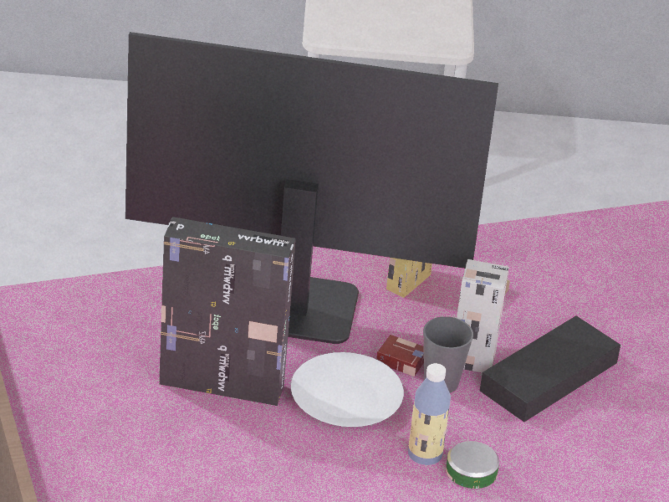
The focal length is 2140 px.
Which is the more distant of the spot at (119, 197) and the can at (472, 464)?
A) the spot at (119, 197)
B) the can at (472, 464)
A)
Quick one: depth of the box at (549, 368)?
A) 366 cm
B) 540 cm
A)
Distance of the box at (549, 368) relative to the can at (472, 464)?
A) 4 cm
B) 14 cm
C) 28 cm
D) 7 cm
C)
